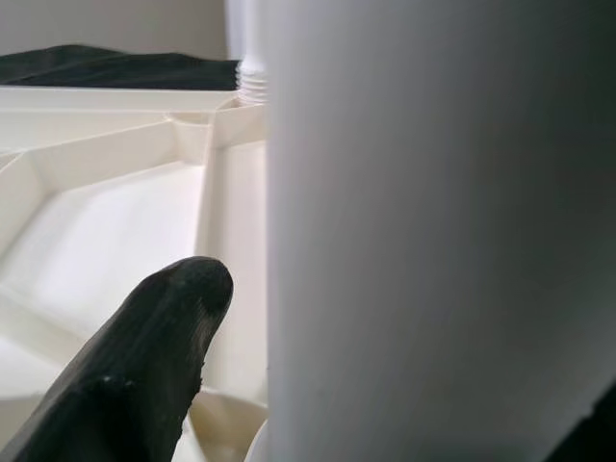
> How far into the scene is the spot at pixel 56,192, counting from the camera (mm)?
257 millimeters
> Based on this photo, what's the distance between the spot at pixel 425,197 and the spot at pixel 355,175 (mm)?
13 millimeters
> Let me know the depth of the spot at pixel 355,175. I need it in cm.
5.8 centimeters
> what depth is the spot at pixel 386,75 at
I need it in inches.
2.0 inches
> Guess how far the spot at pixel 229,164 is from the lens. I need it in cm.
28.0 centimeters
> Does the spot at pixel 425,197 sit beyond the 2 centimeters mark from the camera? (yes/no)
Yes
